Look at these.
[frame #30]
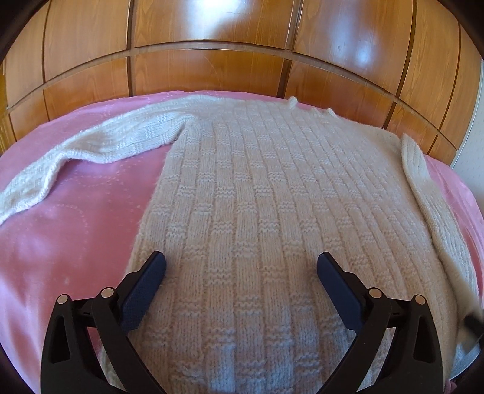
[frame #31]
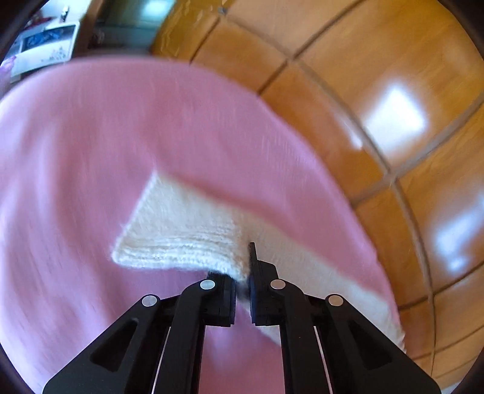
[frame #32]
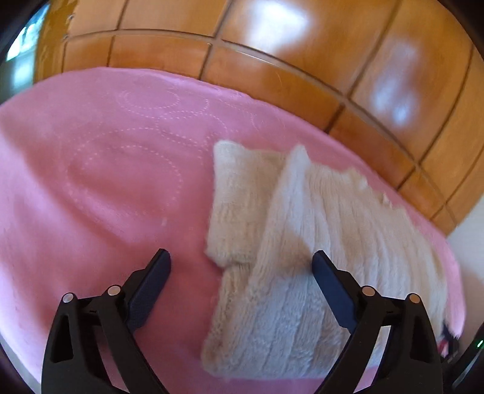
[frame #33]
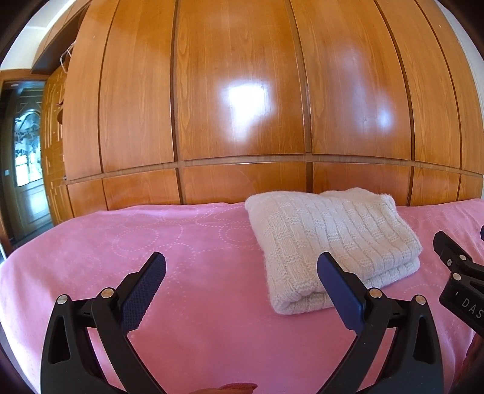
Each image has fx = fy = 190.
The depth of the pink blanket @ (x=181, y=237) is 371mm.
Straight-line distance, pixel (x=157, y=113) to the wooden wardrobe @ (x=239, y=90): 278mm.
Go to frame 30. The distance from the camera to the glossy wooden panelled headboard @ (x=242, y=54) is 353mm.
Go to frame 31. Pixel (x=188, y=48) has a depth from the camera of 661mm.
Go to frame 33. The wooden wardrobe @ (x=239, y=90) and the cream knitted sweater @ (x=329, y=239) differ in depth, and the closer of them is the cream knitted sweater.
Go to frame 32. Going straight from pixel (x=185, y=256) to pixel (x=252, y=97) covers 484mm.
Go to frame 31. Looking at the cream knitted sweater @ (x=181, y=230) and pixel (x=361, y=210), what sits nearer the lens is the cream knitted sweater @ (x=181, y=230).
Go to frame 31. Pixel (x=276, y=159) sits 248mm from the camera.
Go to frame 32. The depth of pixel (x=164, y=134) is 206mm.
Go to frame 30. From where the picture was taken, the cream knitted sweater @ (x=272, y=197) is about 152mm away.
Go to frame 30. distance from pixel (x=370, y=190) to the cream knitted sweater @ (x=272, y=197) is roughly 121mm
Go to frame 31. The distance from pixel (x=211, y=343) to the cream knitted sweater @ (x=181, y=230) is 81mm.
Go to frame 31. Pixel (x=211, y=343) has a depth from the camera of 100mm.
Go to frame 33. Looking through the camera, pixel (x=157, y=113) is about 526mm away.
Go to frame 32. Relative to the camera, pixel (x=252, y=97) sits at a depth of 467mm.
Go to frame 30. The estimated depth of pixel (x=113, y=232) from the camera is 121mm.
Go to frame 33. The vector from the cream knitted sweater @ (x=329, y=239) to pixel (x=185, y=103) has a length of 547mm.
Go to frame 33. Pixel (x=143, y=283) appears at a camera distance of 78mm.
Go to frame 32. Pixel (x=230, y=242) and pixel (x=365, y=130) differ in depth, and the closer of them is pixel (x=230, y=242).
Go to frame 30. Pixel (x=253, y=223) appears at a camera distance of 133mm.
